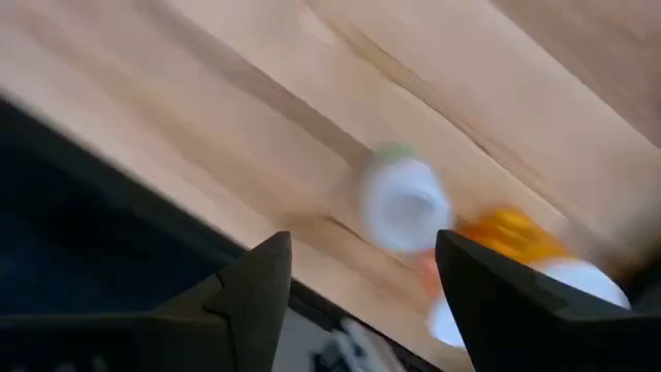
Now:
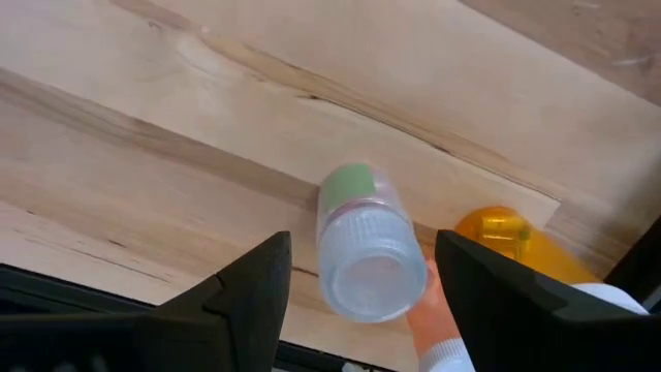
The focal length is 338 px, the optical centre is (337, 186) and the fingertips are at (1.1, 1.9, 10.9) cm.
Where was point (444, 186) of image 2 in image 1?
[475, 178]
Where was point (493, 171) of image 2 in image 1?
[517, 175]
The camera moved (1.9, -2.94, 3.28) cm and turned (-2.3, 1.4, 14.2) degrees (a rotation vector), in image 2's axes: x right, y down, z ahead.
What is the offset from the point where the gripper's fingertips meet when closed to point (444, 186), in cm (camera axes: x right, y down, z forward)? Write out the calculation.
In image 1: (475, 178)
Lens distortion: small
Without the rotation = (475, 178) rotated by (2.3, -1.4, -14.2) degrees = (458, 132)
Shift in y = 132 - 186 = -54 px
Pixels from centre = 132 - 186 = -54 px
Depth = (focal length * move down - pixels from centre * move ahead) / shift = (338 * (-2.94) - (-54) * 3.28) / (-54) = (-993.72 - (-177.12)) / (-54) = -816.6 / (-54) = 15.1 cm
Right of the camera = (x - centre x) * depth / focal length = (444 - 337) * 15.1 / 338 = 4.8 cm
Down from the camera = (y - centre y) * depth / focal length = (186 - 186) * 15.1 / 338 = 0.0 cm
From the fingertips = (right, down, depth) - fingertips = (4.8, 0.0, 15.1) - (1.1, 1.9, 10.9) = (3.7, -1.9, 4.2) cm
Would closing now pinch that exact spot? no
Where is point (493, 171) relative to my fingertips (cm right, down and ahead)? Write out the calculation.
In image 1: (517, 175)
Lens distortion: small
Without the rotation = (517, 175) rotated by (2.3, -1.4, -14.2) degrees = (498, 119)
Shift in y = 119 - 171 = -52 px
Pixels from centre = 119 - 186 = -67 px
Depth = (focal length * move down - pixels from centre * move ahead) / shift = (338 * (-2.94) - (-67) * 3.28) / (-52) = (-993.72 - (-219.76)) / (-52) = -773.96 / (-52) = 14.9 cm
Right of the camera = (x - centre x) * depth / focal length = (493 - 337) * 14.9 / 338 = 6.9 cm
Down from the camera = (y - centre y) * depth / focal length = (171 - 186) * 14.9 / 338 = -0.7 cm
From the fingertips = (right, down, depth) - fingertips = (6.9, -0.7, 14.9) - (1.1, 1.9, 10.9) = (5.8, -2.6, 4.0) cm
Would closing now pinch that exact spot? no
